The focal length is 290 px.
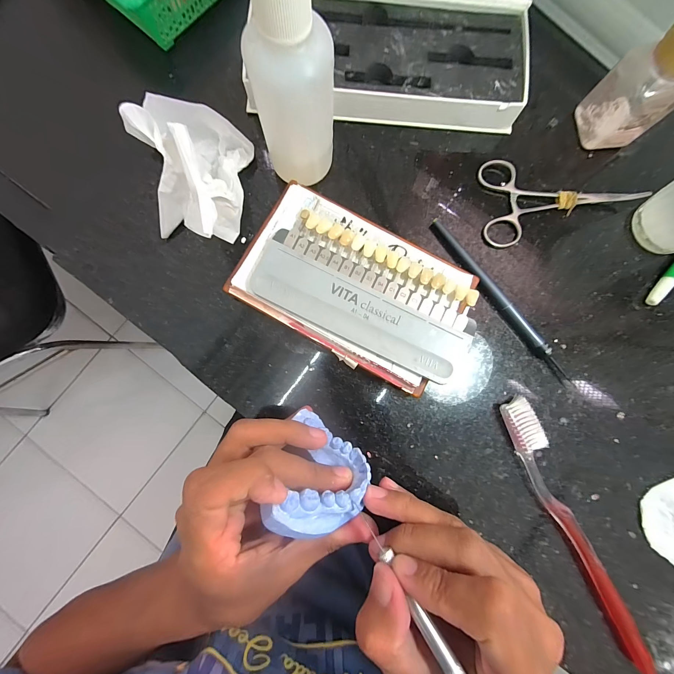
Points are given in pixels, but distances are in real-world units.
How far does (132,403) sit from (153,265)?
1211 millimetres

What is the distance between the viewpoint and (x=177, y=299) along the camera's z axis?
0.215 m

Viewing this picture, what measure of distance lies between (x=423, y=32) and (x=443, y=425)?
29.7 cm

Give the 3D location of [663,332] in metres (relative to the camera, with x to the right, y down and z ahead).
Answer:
(0.248, -0.003, 0.220)

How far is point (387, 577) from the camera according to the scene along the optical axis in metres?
0.132

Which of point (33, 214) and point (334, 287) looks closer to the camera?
point (334, 287)

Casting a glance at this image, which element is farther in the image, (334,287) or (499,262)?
(499,262)

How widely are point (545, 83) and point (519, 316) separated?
0.204 meters

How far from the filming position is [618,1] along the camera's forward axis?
0.217 m

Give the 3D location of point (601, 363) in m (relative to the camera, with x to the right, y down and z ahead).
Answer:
(0.197, 0.020, 0.216)

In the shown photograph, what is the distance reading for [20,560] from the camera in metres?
1.032

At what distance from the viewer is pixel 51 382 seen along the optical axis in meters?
0.914

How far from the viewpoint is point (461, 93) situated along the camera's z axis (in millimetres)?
215

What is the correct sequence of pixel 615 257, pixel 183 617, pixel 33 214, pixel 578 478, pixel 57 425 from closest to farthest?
pixel 183 617, pixel 578 478, pixel 615 257, pixel 33 214, pixel 57 425

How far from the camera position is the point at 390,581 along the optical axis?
0.430 feet

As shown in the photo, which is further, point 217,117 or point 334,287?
point 217,117

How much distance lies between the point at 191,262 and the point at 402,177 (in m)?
0.178

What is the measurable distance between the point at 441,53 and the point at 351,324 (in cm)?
21.9

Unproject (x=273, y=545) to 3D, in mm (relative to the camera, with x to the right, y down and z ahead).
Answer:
(-35, 115, 160)

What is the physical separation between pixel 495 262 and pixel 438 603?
0.701 ft

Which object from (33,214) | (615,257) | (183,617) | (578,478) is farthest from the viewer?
(33,214)

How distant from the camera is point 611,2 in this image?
219 mm

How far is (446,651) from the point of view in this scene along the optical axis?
4.94 inches
